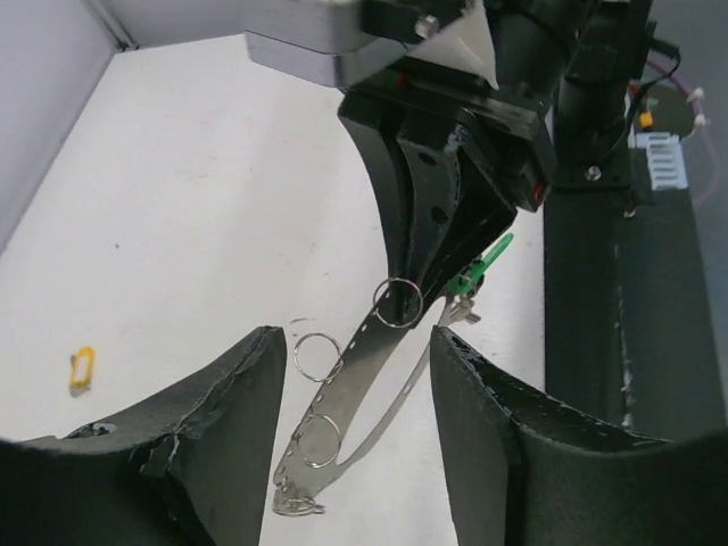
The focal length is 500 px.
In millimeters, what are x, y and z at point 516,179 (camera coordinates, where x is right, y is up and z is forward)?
(63, 39, 205)

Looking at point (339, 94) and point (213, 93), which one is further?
point (213, 93)

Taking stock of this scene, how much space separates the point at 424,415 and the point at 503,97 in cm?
31.4

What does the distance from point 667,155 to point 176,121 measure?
2.050 feet

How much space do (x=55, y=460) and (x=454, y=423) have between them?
85 millimetres

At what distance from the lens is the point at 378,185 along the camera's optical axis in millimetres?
216

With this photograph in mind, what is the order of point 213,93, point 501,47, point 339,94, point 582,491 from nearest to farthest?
point 582,491 < point 501,47 < point 339,94 < point 213,93

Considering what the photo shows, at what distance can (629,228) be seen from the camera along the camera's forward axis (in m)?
0.460

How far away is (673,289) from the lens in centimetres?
42.2

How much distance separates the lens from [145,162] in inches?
27.14

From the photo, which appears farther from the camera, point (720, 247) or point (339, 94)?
point (339, 94)

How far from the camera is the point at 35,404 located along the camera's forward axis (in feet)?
1.753

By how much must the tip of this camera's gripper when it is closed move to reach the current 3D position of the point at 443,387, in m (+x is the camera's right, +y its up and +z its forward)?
(0.022, -0.009, -0.025)

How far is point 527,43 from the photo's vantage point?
7.42 inches

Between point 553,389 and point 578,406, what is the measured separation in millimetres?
23

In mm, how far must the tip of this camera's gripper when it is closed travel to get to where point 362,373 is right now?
87

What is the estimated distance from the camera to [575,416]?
0.083 meters

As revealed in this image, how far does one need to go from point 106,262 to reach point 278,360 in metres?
0.558

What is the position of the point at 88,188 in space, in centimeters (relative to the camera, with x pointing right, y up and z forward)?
(-39.1, 12.0, 69.3)

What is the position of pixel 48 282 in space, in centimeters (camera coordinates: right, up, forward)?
(-40.2, -1.2, 62.1)

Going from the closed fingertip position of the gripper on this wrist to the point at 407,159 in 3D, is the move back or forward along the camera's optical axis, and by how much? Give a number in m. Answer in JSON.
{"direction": "forward", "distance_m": 0.037}

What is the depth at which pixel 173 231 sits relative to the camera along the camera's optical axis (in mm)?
608

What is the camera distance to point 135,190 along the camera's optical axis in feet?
2.175

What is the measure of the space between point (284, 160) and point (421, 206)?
1.461ft

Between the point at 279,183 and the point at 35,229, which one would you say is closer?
the point at 279,183

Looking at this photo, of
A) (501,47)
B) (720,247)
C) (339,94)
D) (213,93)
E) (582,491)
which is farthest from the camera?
(213,93)

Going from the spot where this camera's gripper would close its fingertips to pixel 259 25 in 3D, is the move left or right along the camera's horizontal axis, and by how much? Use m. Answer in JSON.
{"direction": "left", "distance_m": 0.027}
